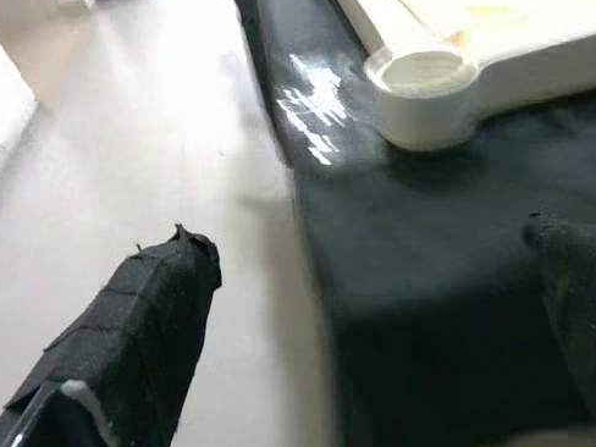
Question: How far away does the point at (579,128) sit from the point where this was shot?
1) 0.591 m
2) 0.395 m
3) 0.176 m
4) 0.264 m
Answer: 4)

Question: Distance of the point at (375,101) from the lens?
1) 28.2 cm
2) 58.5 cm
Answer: 1)

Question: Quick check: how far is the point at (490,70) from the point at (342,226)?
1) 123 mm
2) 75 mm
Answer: 1)

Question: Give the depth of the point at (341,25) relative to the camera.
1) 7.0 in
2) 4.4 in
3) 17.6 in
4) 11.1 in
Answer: 3)

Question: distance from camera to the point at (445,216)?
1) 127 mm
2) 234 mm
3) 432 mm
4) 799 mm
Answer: 2)

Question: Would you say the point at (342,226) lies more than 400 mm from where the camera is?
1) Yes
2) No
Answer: 2)

